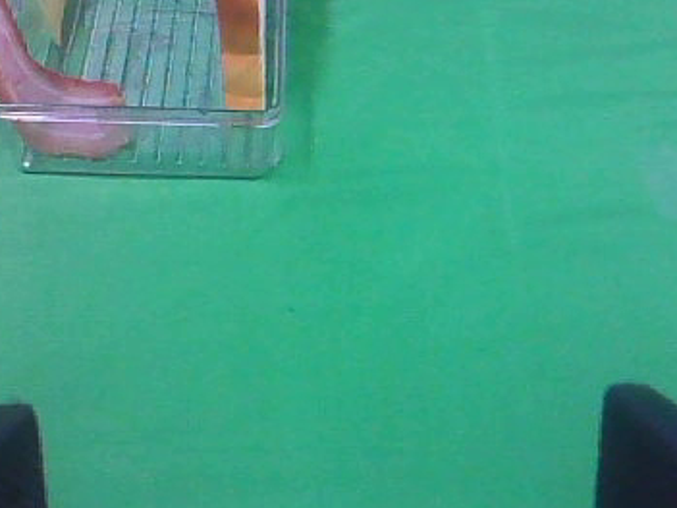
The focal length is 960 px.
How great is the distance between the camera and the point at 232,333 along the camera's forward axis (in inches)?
16.00

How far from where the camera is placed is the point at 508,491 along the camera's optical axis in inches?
14.68

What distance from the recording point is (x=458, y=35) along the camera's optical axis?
525 millimetres

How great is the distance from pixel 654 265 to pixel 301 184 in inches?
6.48

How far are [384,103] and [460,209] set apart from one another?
76mm

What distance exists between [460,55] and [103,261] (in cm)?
22.2

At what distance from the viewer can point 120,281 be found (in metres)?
0.418

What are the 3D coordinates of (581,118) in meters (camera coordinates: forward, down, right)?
(0.492, -0.069, 0.123)

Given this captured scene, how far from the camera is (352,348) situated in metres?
0.405

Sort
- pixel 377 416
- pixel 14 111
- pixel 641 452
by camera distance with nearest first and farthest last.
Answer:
pixel 641 452 → pixel 377 416 → pixel 14 111

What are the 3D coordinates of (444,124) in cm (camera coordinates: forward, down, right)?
(48.4, -6.5, 5.3)

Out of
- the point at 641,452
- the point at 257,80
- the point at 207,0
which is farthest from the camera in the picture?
the point at 207,0

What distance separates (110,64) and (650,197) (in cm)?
27.8

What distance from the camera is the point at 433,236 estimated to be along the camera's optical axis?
44.3cm

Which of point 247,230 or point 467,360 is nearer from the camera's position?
point 467,360

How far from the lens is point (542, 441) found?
1.266 feet

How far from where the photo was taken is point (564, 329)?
1.367ft

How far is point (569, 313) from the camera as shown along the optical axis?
0.421 metres

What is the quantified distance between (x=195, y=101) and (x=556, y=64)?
192 mm

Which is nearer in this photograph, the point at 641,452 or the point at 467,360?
the point at 641,452

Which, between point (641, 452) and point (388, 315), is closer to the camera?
point (641, 452)

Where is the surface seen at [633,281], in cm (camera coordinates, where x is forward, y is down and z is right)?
(43.3, 1.2, 13.0)

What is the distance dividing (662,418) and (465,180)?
35.9cm
